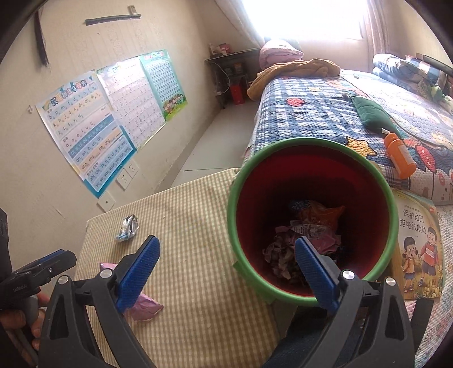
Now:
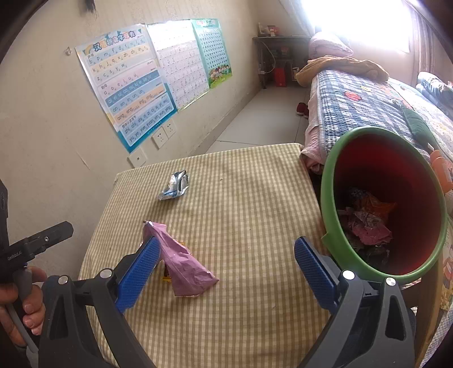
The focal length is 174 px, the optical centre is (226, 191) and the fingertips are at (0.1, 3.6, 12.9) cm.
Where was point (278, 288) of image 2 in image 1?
[211, 310]
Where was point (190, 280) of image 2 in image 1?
[138, 307]
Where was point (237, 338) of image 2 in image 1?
[184, 354]
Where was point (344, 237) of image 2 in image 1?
[248, 264]
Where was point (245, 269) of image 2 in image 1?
[183, 295]
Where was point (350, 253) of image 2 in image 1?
[256, 279]
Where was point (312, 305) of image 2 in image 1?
[245, 324]
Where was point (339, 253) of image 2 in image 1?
[249, 278]
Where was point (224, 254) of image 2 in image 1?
[167, 284]
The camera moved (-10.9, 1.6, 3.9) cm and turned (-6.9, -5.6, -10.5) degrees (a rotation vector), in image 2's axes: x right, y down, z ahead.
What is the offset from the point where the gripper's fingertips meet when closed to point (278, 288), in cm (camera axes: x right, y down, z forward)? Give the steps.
Match in image 1: (211, 310)
Lens distortion: too large to triangulate
Depth by eye: about 21.8 cm
Right of the camera: about 7.5 cm
Down from the camera: about 14.3 cm
From the fingertips = (right, down, depth) - fingertips = (7.5, 14.3, 21.8) - (0.1, 3.6, 12.9) = (7.4, 10.7, 8.9) cm
Would closing now pinch that exact spot? no
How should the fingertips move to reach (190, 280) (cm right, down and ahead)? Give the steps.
Match in image 1: (138, 307)
Lens distortion: too large to triangulate
Depth by eye: about 21.5 cm
Right of the camera: about -5.1 cm
Down from the camera: about 12.4 cm
From the fingertips = (right, down, depth) - fingertips = (-5.1, 12.4, 21.5) - (0.1, 3.6, 12.9) = (-5.2, 8.8, 8.6) cm
Would closing now pinch that exact spot? no
